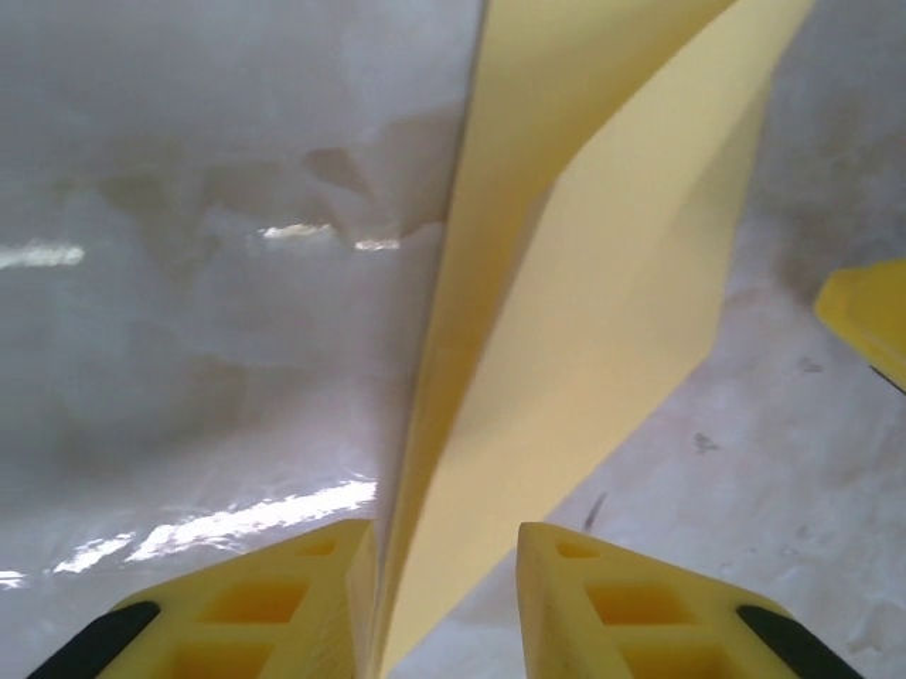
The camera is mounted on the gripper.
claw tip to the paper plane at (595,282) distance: 8.2 centimeters
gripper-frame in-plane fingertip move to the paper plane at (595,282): right 3.8 centimeters, up 2.2 centimeters
